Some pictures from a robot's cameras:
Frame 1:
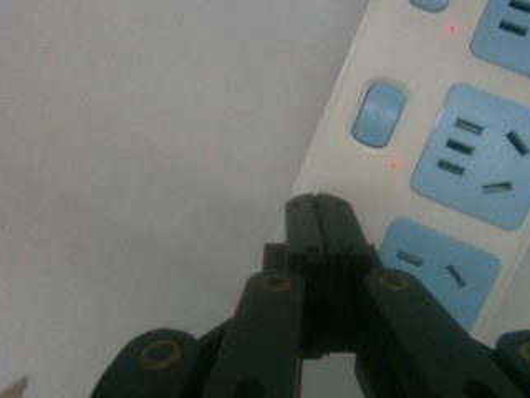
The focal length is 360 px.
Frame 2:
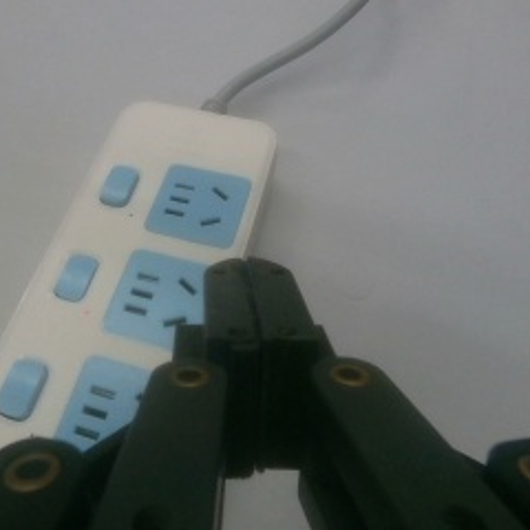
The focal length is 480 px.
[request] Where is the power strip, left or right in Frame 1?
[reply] right
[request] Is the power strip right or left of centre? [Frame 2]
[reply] left
